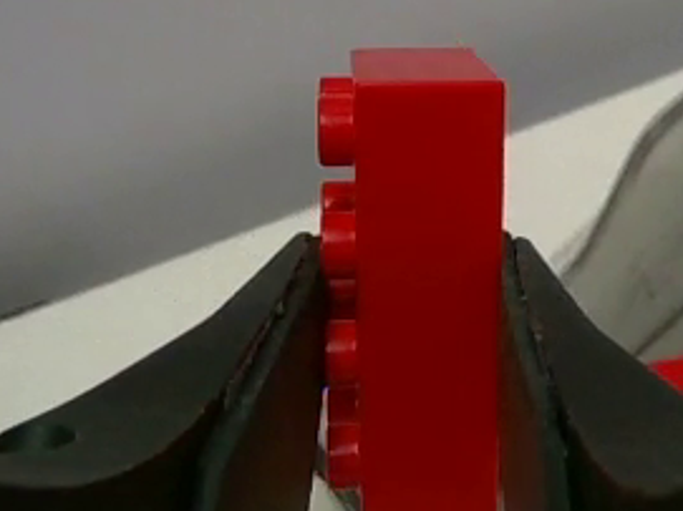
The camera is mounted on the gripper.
1. If I'm looking through this camera, how far away is the surface at (x=638, y=275)? Roughly is fine.
The range from the camera to the surface at (x=638, y=275) is 29 centimetres.
2. Is the surface at (x=399, y=474) farther from the camera than the surface at (x=669, y=406), or is it the other way around?
Of the surface at (x=399, y=474) and the surface at (x=669, y=406), the one farther from the camera is the surface at (x=399, y=474).
3. I need to know if the surface at (x=170, y=361) is closer than 4 centimetres to the camera. True or false?
False.
4. How far is the surface at (x=588, y=278) from me, looking through this camera? Roughly is fine.
The surface at (x=588, y=278) lies at roughly 28 centimetres from the camera.
